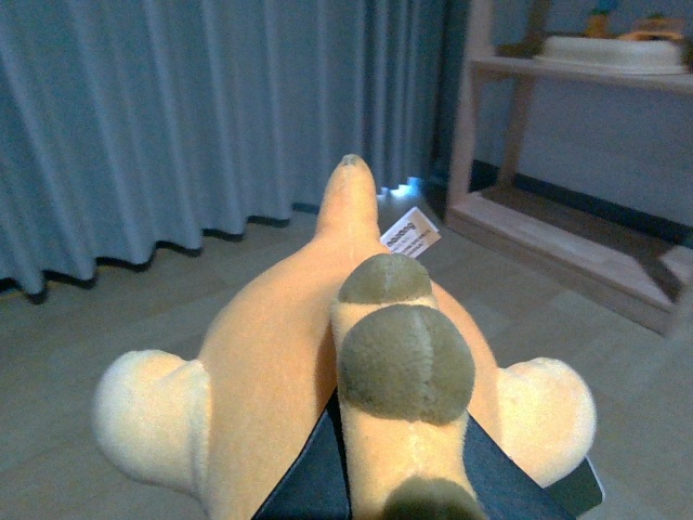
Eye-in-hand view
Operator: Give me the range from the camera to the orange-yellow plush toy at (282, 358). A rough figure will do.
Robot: 12 cm
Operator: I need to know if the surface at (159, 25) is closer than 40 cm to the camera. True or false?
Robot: False
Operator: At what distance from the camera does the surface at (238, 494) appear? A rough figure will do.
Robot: 11 cm
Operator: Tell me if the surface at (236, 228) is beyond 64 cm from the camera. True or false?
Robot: True
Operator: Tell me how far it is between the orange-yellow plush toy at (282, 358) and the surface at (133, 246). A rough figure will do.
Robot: 109 cm
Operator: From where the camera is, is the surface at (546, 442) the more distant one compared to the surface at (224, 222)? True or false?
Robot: False
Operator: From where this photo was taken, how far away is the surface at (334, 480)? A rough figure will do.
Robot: 7 cm
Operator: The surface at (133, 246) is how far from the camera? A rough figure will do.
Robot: 108 cm
